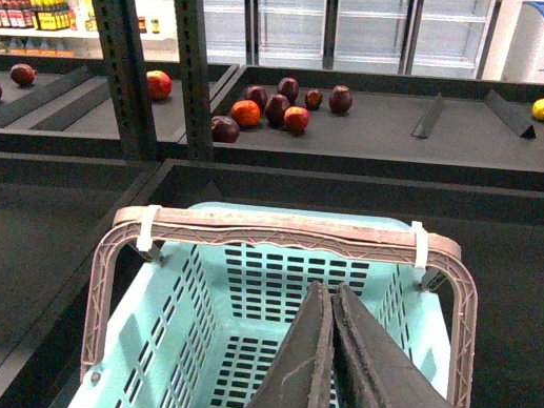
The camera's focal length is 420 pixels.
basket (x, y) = (x=164, y=369)
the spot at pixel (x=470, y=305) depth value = 11.5 inches
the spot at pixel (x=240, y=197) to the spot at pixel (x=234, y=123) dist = 13.0 inches
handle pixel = (x=280, y=227)
